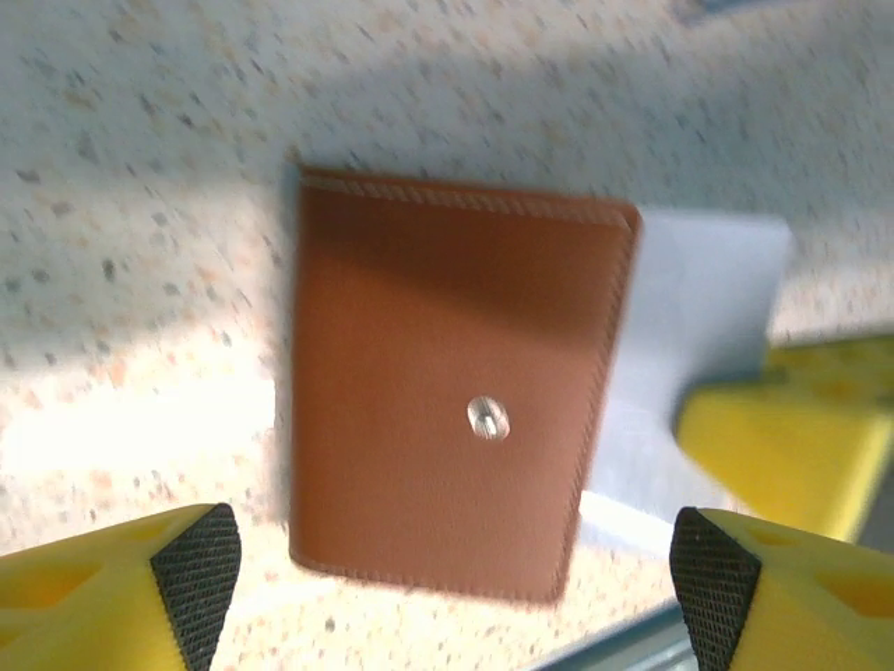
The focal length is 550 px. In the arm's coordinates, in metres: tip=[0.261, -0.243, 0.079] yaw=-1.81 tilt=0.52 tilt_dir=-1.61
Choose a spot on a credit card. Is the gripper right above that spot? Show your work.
Credit card: pixel (706, 315)
Where the gripper would land: (364, 419)
Offset right in the picture: about 0.068 m
Offset up in the picture: about 0.027 m
Picture right, in the arm's axes = (cos(yaw), sin(yaw)) = (cos(-1.81), sin(-1.81)) = (-0.237, -0.972)
Picture up, in the arm's axes = (-sin(yaw), cos(yaw)) = (0.972, -0.237)
Move = offset right * picture right + offset up * picture up = 0.068 * (-0.237, -0.972) + 0.027 * (0.972, -0.237) = (0.010, -0.072) m
Goal = tip + move = (0.261, -0.243) + (0.010, -0.072) = (0.271, -0.315) m
Distance to move = sqrt(0.010^2 + (-0.072)^2) = 0.073 m
Lined up (within 0.02 m)? 0.073 >= 0.02, so no
